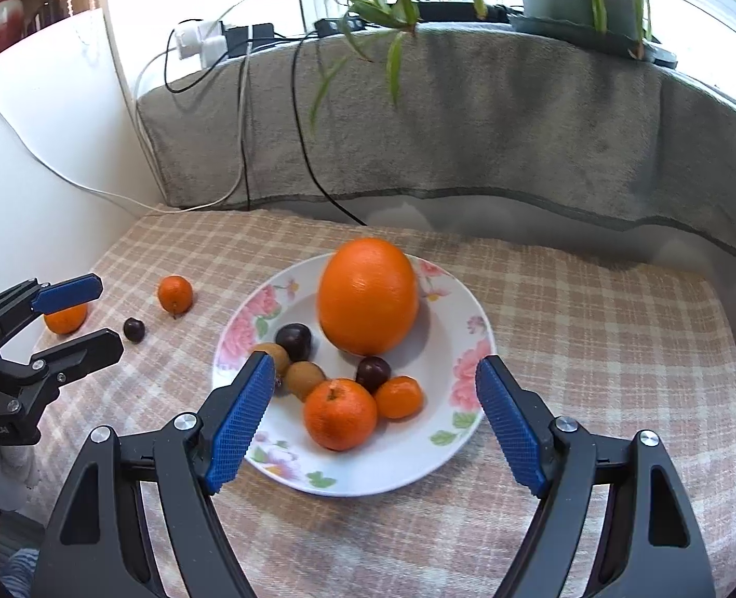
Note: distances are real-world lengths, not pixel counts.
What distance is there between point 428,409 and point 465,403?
0.079ft

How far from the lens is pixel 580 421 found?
162 millimetres

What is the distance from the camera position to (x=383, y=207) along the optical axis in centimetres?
34.0

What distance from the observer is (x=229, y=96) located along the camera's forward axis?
0.284 metres

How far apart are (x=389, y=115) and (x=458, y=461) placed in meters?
0.278

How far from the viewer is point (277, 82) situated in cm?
25.9

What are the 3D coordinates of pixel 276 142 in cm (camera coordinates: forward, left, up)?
(31.6, 10.3, 17.3)

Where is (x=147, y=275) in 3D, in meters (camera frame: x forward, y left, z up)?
(0.326, 0.271, 0.023)

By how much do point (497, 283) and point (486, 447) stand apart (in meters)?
0.138

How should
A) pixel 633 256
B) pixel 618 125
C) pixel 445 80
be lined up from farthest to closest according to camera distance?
1. pixel 633 256
2. pixel 445 80
3. pixel 618 125

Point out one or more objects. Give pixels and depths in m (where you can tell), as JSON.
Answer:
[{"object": "small tangerine", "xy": [175, 294], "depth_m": 0.264}, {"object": "dark plum", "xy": [134, 330], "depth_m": 0.253}, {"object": "white floral plate", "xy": [459, 320], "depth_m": 0.202}, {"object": "white wall", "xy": [33, 143]}]

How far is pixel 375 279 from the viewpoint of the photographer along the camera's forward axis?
0.596ft

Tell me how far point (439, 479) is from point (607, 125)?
0.911ft

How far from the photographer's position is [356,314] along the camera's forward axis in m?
0.182

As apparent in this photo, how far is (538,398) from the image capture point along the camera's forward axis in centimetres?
8.5

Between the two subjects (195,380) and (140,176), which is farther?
(140,176)

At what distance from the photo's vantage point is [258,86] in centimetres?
26.7

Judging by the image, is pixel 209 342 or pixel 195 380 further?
pixel 209 342
